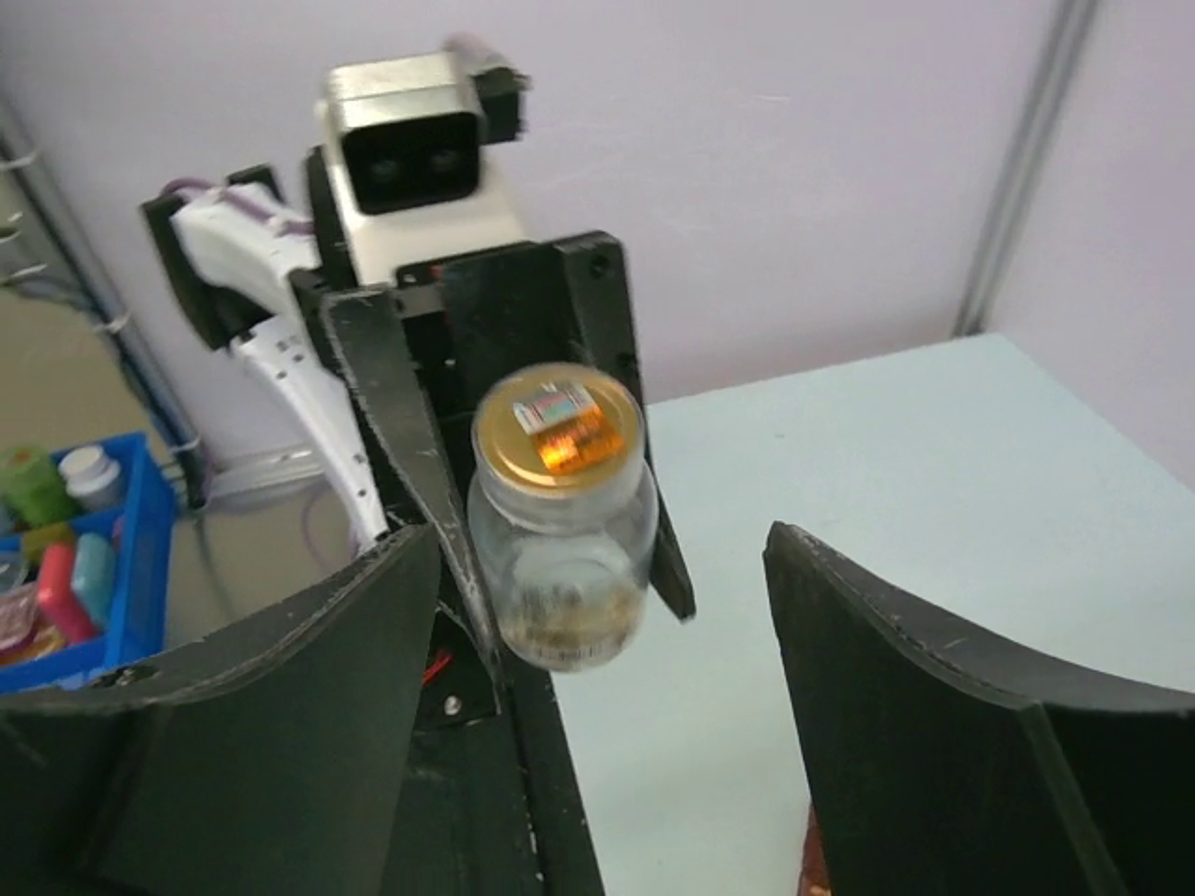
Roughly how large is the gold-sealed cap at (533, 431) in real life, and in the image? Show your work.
Real size ≈ 3.9 cm
Opposite edges: (473, 431), (641, 431)
Apparent size = 641 − 473 = 168 px
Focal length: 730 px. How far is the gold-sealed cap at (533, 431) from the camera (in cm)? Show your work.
Distance = focal length × real size ÷ apparent size = 730 × 3.9 ÷ 168 = 16.9 cm
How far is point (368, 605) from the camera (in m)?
0.11
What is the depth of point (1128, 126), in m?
0.75
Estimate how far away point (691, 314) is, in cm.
91.0
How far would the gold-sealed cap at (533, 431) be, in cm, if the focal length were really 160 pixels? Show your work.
Distance = focal length × real size ÷ apparent size = 160 × 3.9 ÷ 168 = 3.7 cm
